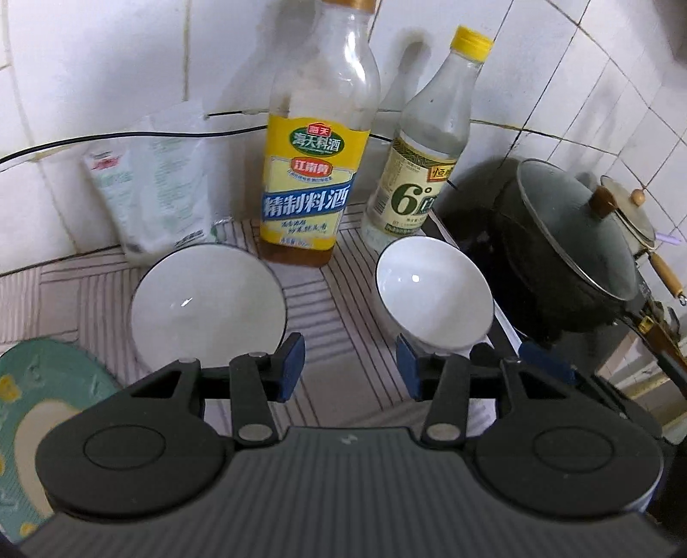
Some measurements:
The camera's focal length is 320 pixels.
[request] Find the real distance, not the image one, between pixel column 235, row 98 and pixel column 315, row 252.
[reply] roughly 15.3 centimetres
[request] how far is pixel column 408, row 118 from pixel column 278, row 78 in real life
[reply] About 11.1 centimetres.
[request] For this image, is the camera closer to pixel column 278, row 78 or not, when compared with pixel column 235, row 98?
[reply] Yep
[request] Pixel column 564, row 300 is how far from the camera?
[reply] 31.2 centimetres, roughly.
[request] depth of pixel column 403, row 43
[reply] The camera is 23.7 centimetres from pixel column 403, row 43.
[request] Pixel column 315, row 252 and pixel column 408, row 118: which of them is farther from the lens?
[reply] Looks like pixel column 315, row 252.
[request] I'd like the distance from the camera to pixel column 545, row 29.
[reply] It's 25.5 centimetres away.
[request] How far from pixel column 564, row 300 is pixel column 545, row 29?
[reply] Estimated: 33.0 centimetres.
